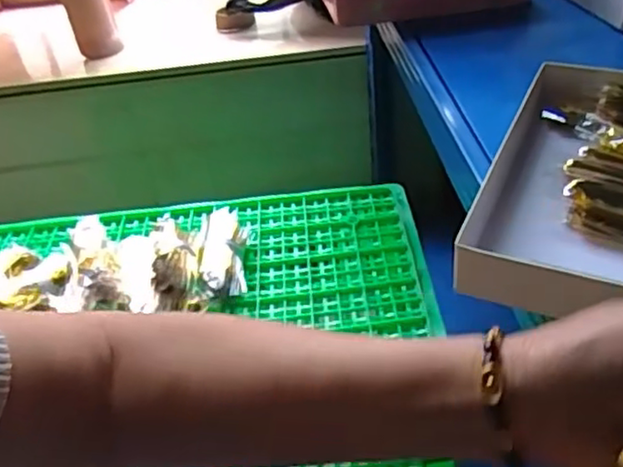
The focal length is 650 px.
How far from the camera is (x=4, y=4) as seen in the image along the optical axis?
1623 millimetres

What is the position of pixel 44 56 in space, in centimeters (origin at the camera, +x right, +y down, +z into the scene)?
(-67.6, -45.6, 169.6)

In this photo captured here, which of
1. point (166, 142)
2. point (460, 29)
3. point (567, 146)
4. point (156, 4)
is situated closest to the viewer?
point (567, 146)

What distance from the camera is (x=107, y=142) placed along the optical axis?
1409 millimetres

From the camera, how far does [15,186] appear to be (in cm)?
147.8

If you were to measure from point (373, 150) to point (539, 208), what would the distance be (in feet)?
2.903

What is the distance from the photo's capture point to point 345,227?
0.956 metres

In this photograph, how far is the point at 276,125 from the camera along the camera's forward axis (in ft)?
4.557

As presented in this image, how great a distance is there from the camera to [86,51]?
4.334ft

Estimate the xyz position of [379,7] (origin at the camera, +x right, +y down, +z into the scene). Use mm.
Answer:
(98, -323, 911)

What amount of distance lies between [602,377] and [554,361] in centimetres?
1.8

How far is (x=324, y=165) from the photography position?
57.40 inches

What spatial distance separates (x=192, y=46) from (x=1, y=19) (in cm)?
49.7

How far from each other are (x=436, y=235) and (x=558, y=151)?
0.620 meters

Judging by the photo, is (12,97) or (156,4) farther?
(156,4)

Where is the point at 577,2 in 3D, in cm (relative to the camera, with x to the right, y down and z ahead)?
(38.9, -33.8, 91.6)

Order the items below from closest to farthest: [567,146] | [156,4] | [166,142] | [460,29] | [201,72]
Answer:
[567,146], [460,29], [201,72], [166,142], [156,4]

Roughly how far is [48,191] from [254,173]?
457 millimetres

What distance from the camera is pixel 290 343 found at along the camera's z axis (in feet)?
1.010

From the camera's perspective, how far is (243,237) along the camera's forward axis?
3.040ft

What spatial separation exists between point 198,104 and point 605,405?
118.6cm

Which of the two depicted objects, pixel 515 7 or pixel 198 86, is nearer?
pixel 515 7
